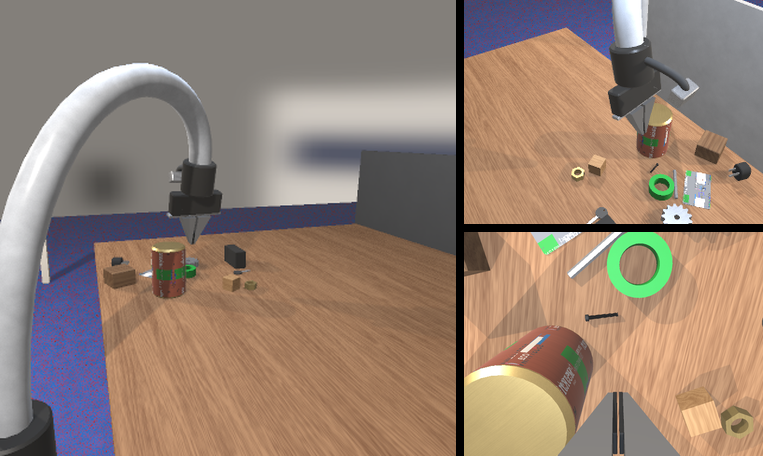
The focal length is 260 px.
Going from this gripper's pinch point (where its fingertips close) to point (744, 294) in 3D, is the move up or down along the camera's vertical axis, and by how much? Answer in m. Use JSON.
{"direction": "up", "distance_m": 0.076}

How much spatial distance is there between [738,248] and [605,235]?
11.2 cm

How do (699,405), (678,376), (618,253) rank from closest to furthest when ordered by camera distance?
(618,253)
(699,405)
(678,376)

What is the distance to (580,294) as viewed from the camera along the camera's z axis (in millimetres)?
232

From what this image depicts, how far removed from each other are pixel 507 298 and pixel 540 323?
3.7 cm

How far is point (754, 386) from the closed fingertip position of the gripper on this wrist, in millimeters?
173

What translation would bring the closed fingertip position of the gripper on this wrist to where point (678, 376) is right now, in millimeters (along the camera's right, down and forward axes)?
(61, -1, 106)

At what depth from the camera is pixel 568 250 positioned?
0.22 metres

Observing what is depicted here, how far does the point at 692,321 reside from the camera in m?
0.24

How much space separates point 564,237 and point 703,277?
0.12 meters

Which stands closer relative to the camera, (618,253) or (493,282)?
(618,253)

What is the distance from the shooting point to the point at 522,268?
0.743 ft

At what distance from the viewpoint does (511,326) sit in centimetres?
24.1

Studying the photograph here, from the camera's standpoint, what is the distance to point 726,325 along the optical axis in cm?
23.6

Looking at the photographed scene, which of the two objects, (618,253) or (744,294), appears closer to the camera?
(618,253)

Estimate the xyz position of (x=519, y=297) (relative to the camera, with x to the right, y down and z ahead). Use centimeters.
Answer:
(-8.5, -4.2, 23.4)

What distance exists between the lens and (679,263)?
222mm

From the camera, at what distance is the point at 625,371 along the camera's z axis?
25.1cm

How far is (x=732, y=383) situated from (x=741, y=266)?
4.28 inches

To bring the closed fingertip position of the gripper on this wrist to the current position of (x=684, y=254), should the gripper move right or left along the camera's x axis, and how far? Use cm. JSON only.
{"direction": "right", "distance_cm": 5.8}

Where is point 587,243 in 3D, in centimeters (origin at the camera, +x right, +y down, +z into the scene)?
(-2.2, -8.5, 21.9)

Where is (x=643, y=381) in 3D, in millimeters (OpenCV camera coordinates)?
(29, 37, 253)

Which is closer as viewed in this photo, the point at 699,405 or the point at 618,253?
the point at 618,253

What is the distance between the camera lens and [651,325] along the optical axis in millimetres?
238

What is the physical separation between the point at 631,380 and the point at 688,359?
0.06m

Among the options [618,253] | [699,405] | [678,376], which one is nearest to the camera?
[618,253]

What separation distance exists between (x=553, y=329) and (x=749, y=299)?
0.570 feet
